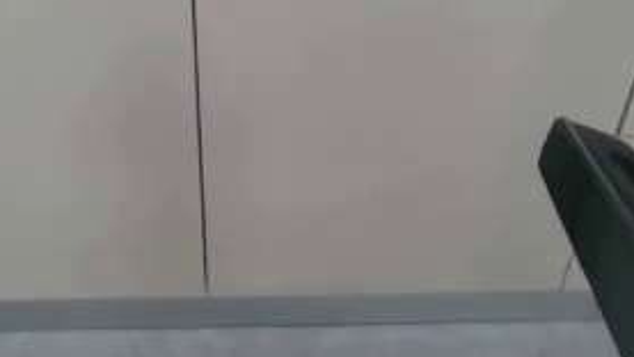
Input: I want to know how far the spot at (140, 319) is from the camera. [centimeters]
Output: About 94.0 centimeters.
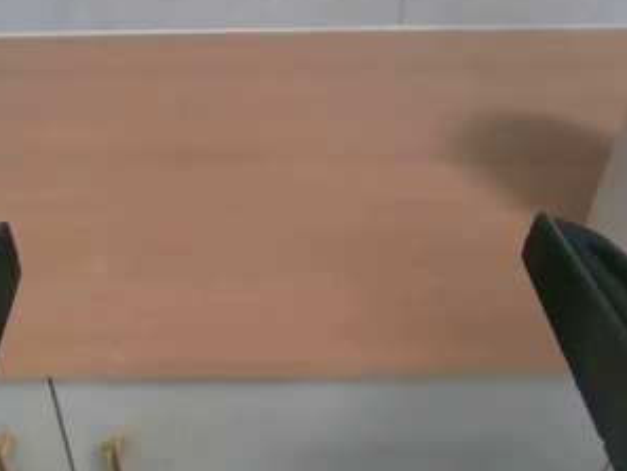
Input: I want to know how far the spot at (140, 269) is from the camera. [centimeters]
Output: About 48.2 centimeters.
